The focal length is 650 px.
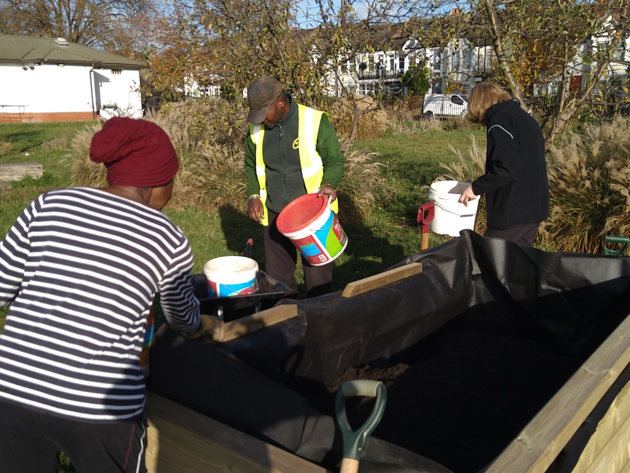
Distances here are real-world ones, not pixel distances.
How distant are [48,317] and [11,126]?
29.1 meters

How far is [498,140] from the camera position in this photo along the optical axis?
3.99 metres

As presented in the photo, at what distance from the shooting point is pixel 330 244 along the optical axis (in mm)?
3734

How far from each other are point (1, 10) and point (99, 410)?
4806 centimetres

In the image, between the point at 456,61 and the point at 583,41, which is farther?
the point at 456,61

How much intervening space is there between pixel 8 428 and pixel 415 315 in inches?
94.3

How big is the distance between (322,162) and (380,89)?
6092 millimetres

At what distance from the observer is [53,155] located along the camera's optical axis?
15.2 metres

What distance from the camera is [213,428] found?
1.92 m

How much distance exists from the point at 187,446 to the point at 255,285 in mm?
1399

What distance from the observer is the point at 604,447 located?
225 cm

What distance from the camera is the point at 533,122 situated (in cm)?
403

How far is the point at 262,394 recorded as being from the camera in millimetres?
2025

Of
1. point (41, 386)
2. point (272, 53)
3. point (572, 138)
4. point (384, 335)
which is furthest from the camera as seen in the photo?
point (272, 53)

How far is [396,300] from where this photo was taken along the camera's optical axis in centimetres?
354

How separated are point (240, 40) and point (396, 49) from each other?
1991 millimetres

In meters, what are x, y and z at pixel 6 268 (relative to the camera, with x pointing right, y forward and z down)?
(-0.89, 1.86, 0.09)

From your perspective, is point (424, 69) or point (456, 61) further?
point (456, 61)

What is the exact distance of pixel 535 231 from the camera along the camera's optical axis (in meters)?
4.30

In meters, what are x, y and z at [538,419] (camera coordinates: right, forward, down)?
(0.66, 1.90, 0.54)

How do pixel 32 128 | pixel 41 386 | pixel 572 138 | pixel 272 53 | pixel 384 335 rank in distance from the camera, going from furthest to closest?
pixel 32 128 > pixel 272 53 > pixel 572 138 > pixel 384 335 > pixel 41 386

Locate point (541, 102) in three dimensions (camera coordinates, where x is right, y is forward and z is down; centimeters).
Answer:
(284, 818, -169)

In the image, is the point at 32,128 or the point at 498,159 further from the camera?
the point at 32,128
